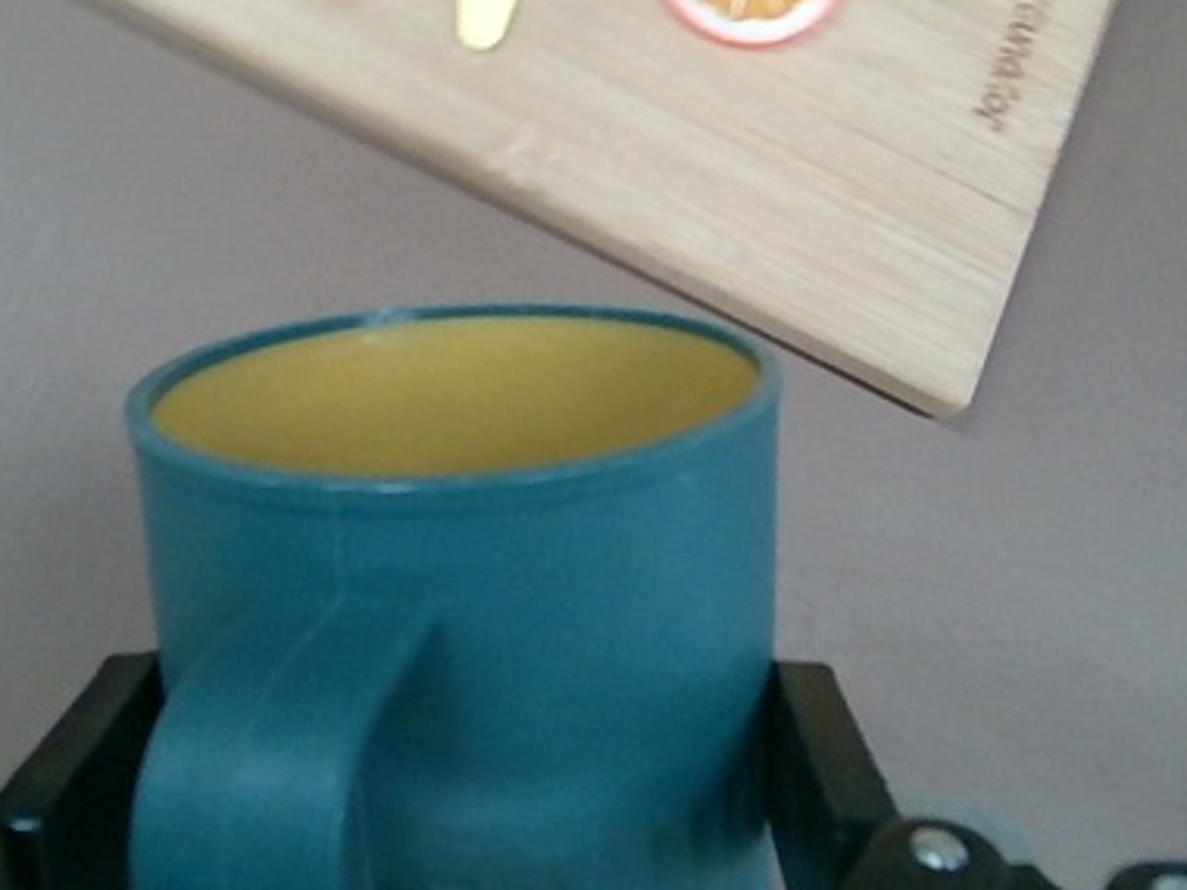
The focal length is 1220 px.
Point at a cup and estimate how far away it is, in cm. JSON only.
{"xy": [460, 544], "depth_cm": 11.5}
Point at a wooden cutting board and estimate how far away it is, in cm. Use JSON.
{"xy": [835, 185], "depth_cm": 34.8}
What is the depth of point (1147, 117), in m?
0.389
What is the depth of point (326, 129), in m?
0.347
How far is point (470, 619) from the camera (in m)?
0.116
